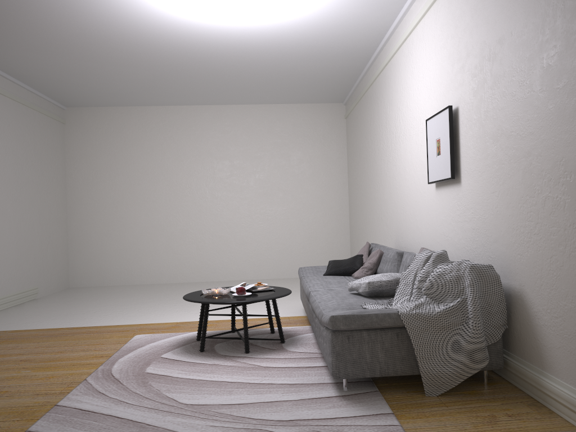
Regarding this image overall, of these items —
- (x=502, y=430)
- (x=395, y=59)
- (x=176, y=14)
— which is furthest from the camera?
(x=395, y=59)

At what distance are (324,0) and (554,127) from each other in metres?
3.04

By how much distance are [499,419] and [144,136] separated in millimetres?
7934

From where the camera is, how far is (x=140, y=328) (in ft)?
16.8

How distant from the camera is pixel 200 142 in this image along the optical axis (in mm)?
9076

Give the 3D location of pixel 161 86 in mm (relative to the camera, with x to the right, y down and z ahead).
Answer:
(-2280, -2021, 7768)

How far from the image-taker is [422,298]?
3122 millimetres

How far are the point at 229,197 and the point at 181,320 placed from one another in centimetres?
386

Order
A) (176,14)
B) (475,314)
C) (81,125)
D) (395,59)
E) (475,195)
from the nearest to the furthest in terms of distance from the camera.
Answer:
(475,314)
(475,195)
(176,14)
(395,59)
(81,125)

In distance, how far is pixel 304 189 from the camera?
921 cm

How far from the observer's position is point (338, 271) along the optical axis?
207 inches

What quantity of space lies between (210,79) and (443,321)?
5669mm

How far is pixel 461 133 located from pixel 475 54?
23.2 inches

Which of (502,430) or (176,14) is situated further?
(176,14)

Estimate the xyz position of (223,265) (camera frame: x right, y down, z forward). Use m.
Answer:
(-1.54, 0.90, 9.09)

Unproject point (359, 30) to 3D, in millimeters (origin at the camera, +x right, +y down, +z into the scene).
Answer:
(583, -2126, 5681)

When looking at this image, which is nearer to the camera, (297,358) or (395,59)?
(297,358)

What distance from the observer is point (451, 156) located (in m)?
3.88

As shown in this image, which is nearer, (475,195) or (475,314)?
(475,314)

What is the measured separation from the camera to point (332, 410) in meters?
2.74

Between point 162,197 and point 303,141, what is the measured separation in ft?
9.06

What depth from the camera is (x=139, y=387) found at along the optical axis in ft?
10.6

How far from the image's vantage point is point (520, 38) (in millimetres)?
2909
